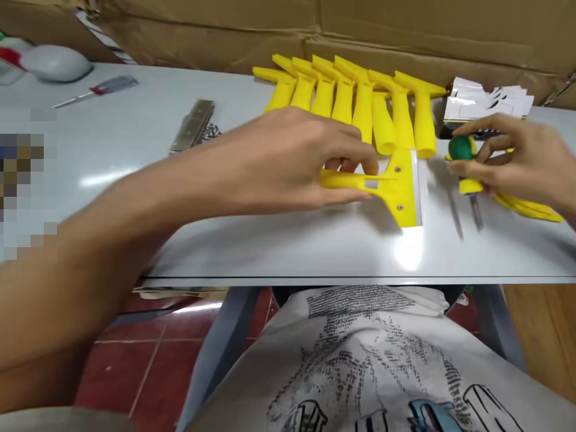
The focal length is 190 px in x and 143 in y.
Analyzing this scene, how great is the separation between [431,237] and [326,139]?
179mm

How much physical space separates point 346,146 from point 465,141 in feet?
0.545

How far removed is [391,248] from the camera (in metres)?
0.192

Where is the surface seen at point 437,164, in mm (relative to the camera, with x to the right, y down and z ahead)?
(190, -95, 206)

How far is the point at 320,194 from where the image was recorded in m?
0.138

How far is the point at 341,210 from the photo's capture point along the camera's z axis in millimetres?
221

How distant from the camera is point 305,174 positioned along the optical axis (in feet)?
0.399

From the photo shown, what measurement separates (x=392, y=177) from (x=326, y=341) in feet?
1.109

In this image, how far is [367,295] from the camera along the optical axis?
0.349 m

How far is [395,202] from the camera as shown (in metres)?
0.159

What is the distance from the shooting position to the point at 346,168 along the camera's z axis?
17.1cm

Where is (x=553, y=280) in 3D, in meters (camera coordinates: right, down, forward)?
(0.299, 0.106, 0.125)

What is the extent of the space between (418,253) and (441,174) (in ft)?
0.473

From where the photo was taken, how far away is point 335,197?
0.475 ft

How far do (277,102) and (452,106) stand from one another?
23.6 cm

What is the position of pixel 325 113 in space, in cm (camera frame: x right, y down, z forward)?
(4.6, -18.2, 25.9)

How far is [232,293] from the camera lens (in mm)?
417
